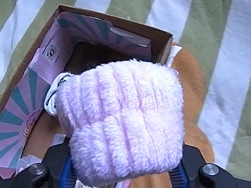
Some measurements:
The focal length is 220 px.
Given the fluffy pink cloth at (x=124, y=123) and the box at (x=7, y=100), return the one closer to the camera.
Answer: The fluffy pink cloth
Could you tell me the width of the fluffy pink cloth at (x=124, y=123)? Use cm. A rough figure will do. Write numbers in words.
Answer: Five centimetres
